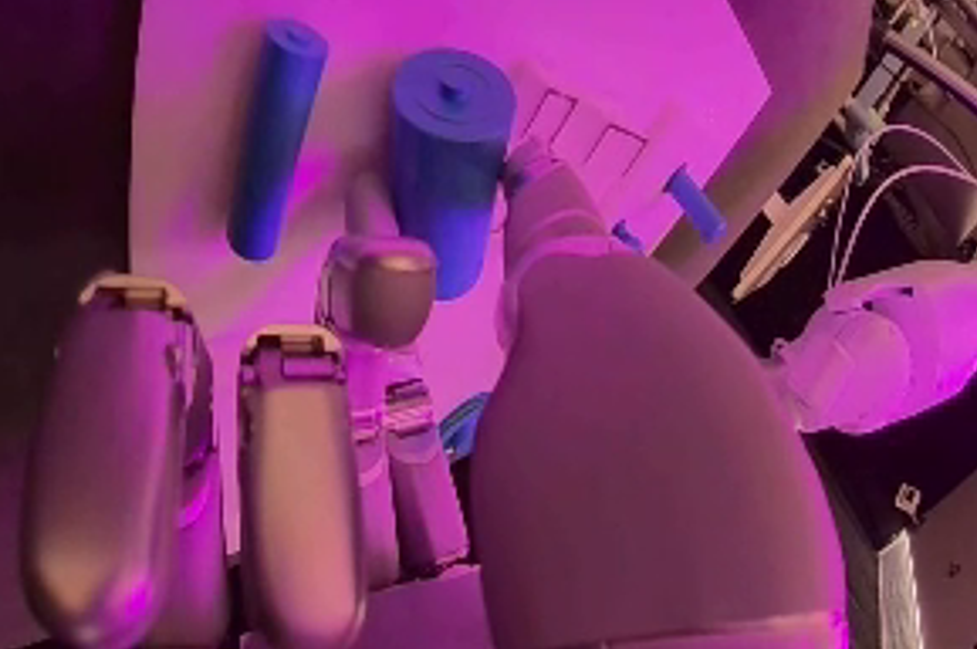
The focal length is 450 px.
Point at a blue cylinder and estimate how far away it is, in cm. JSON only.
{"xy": [289, 59], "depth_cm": 8.3}
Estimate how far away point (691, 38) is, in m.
0.19
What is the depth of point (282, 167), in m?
0.10
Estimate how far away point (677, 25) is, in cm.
17.4
